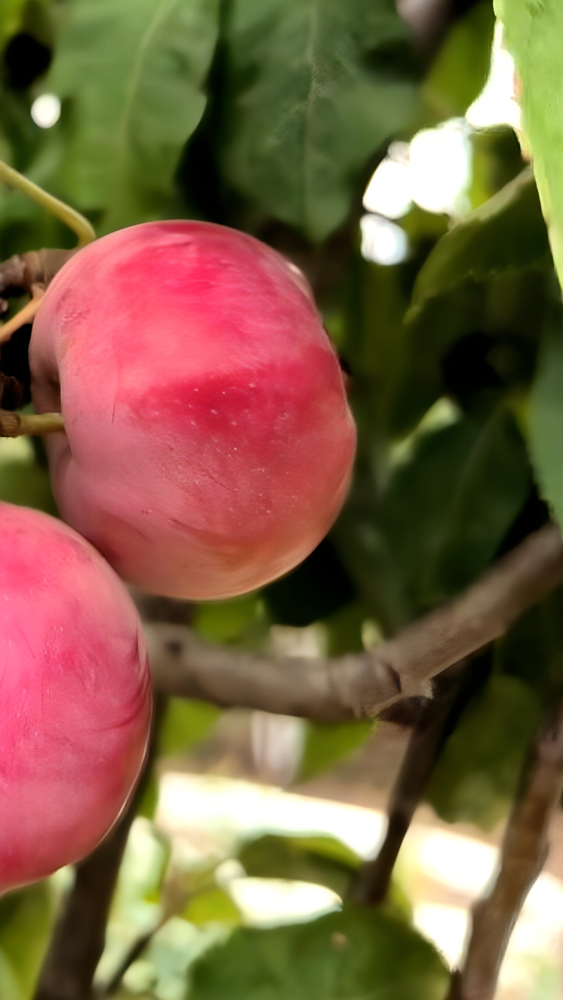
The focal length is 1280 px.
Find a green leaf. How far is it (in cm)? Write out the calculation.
Position in the image: (435, 513)
Endpoints: (367, 601), (511, 415)
Apparent span = √((511 − 367)² + (601 − 415)²) = 235 px
Real span ≈ 6.4 cm
Depth = focal length × real span ÷ apparent span = 1280 × 6.4 ÷ 235 = 34.9 cm
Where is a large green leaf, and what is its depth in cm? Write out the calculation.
Position in the image: (485, 753)
Endpoints: (455, 821), (519, 681)
Apparent span = √((519 − 455)² + (821 − 681)²) = 154 px
Real span ≈ 3.9 cm
Depth = focal length × real span ÷ apparent span = 1280 × 3.9 ÷ 154 = 32.4 cm
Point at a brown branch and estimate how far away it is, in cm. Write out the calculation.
Position in the image: (411, 784)
Endpoints: (364, 904), (463, 660)
Apparent span = √((463 − 364)² + (904 − 660)²) = 263 px
Real span ≈ 6.5 cm
Depth = focal length × real span ÷ apparent span = 1280 × 6.5 ÷ 263 = 31.6 cm
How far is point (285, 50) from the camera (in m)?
0.310
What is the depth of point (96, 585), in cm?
26.2
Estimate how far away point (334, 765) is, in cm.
34.6
